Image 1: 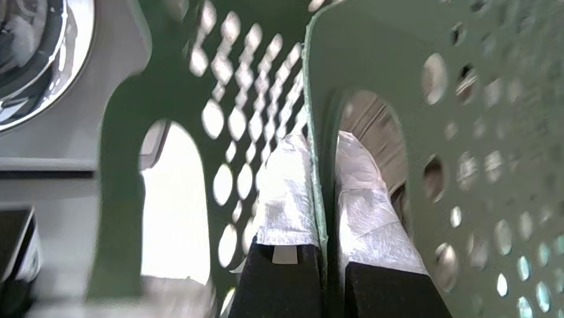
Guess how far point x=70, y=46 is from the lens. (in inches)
Roughly 33.6 inches from the viewpoint.
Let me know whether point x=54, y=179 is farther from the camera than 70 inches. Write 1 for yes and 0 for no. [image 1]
0
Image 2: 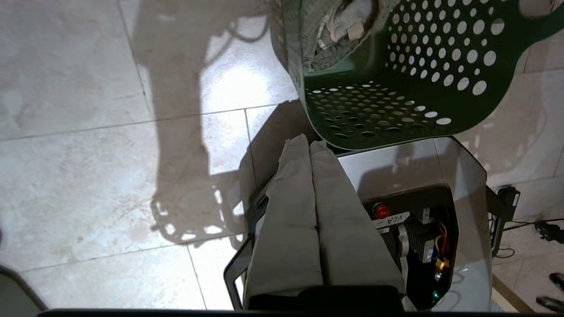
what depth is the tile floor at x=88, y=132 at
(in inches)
25.1 inches.
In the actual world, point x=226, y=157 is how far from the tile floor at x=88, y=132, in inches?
Estimated: 12.2 inches.
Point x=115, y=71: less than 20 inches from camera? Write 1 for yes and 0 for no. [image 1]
0
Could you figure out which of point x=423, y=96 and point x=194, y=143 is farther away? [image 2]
Probably point x=194, y=143.
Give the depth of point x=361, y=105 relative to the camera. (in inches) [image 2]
Around 19.4 inches.
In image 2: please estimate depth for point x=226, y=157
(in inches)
It's roughly 28.1 inches from the lens.
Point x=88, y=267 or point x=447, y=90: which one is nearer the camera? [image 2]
Point x=447, y=90, I think.
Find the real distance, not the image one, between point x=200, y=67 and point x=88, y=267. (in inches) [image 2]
I'd say 24.3 inches.
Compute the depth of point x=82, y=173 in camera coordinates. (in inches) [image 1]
Roughly 40.6 inches.
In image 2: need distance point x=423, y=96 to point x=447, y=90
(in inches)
1.8 inches or so.
